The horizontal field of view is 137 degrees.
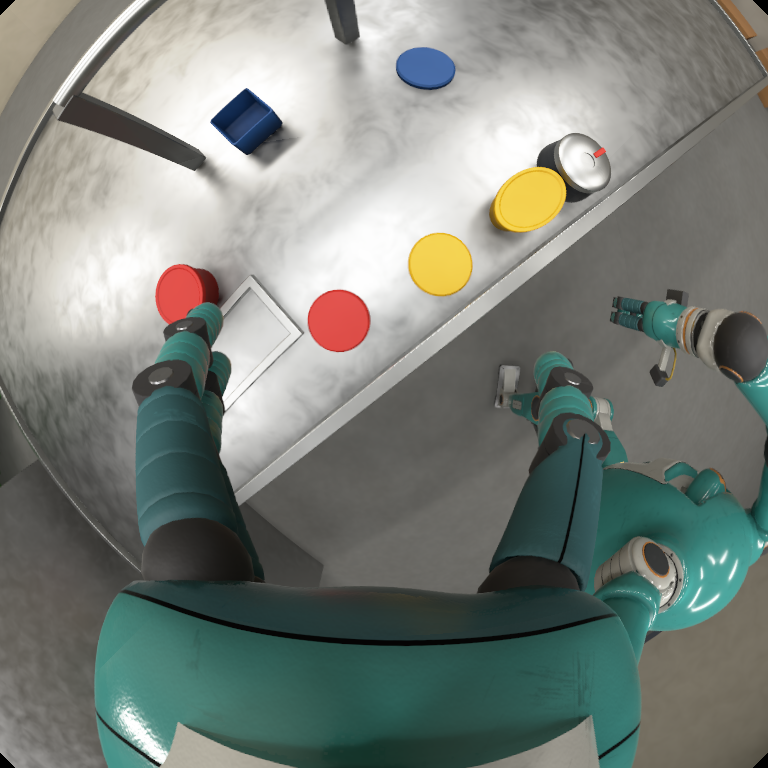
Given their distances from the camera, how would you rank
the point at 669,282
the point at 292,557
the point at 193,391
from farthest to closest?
1. the point at 292,557
2. the point at 669,282
3. the point at 193,391

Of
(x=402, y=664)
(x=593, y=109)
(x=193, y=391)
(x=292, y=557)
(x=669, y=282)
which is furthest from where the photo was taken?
(x=292, y=557)

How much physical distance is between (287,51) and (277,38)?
0.154 feet

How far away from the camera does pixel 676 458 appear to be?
1.494 m

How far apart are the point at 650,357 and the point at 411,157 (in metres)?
1.671

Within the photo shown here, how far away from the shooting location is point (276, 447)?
52.0 centimetres

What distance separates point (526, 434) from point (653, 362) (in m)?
0.854

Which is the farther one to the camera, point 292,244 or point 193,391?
point 292,244

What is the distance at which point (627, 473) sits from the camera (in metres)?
0.527

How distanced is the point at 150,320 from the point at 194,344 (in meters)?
0.516

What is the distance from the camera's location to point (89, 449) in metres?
0.557

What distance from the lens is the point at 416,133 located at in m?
0.357

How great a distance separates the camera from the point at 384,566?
1766 mm

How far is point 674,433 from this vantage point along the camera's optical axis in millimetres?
1434

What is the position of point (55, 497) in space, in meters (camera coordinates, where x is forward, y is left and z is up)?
(0.707, 1.260, -0.435)

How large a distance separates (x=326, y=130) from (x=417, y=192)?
0.548ft

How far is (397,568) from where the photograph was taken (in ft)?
5.807

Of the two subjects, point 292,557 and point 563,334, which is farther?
point 292,557

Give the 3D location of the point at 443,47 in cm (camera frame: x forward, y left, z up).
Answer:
(29.7, -9.3, 52.8)

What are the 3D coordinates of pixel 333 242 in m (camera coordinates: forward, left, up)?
(0.413, 0.070, 0.197)

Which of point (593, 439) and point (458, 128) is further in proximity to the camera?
point (458, 128)

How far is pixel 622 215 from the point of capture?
3.543ft

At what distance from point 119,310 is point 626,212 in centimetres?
190.0
